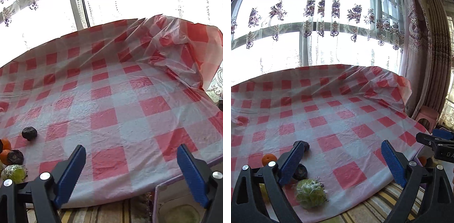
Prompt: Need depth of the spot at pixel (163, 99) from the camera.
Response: 30.7 cm

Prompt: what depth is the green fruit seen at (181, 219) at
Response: 16.8 cm

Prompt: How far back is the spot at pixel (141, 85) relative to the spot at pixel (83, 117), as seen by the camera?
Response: 5.0 cm

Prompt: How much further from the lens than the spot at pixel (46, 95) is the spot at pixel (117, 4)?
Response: 8.0 cm

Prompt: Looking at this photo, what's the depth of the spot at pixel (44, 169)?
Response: 23.6 cm

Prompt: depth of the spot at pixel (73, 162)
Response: 9.3 cm

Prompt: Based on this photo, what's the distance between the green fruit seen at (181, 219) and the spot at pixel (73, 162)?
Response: 21.3 cm

